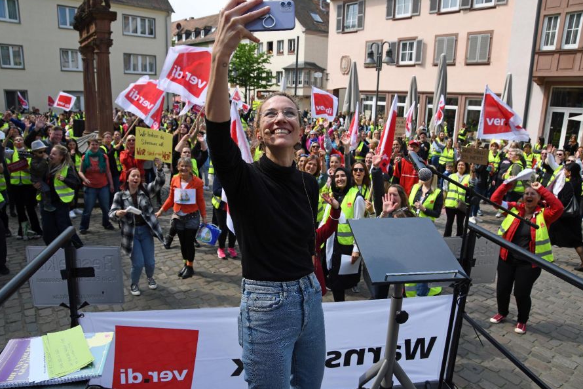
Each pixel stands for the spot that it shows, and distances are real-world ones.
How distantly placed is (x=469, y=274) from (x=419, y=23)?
1122 inches

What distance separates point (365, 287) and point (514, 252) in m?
4.19

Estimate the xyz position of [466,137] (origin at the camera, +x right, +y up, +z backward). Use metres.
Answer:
(8.79, 2.87, -21.14)

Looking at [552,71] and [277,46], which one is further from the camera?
[277,46]

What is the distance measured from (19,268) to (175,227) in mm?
2683

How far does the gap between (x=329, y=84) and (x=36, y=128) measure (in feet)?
85.9

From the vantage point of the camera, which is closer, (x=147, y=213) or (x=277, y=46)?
(x=147, y=213)

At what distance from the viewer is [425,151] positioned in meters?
13.5

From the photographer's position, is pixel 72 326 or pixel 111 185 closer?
pixel 72 326

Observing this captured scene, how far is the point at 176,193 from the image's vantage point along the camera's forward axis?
6521 mm

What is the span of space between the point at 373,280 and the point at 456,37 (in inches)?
1086

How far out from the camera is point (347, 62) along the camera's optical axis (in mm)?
32913

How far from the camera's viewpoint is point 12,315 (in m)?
5.36

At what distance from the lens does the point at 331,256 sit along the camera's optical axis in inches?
212

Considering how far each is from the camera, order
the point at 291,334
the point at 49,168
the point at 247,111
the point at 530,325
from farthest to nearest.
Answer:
the point at 247,111, the point at 49,168, the point at 530,325, the point at 291,334

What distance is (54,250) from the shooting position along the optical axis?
8.04 feet

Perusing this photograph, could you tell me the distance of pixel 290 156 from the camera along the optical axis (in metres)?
2.05

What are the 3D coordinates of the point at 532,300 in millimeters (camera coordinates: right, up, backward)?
(3613, -1584, -6305)

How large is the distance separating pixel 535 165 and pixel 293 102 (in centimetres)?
1242

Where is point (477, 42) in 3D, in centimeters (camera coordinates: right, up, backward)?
(1107, 899, -2498)

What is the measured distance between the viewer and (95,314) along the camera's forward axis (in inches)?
126

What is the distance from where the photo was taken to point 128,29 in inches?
1529

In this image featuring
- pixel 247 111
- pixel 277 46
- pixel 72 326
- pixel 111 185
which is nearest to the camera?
pixel 72 326
